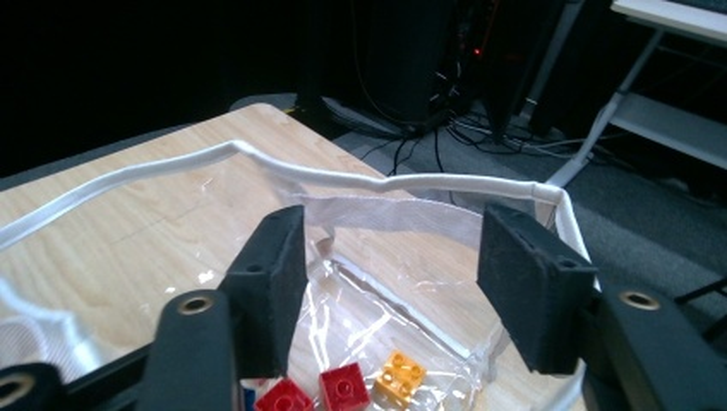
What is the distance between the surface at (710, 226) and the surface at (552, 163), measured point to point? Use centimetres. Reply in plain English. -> The real-world distance between the surface at (710, 226) and the surface at (552, 163) is approximately 66.5 cm.
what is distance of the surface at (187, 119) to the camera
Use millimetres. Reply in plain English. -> The camera sees the surface at (187, 119) at a depth of 1470 mm.
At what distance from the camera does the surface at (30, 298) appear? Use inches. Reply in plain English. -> Along the camera's viewing axis, the surface at (30, 298) is 13.0 in out.
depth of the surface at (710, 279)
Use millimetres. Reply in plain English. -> From where the picture was taken, the surface at (710, 279) is about 1338 mm away.
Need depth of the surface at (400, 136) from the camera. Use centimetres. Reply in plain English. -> The surface at (400, 136) lies at roughly 173.6 cm from the camera.
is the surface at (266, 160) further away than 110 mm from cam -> yep
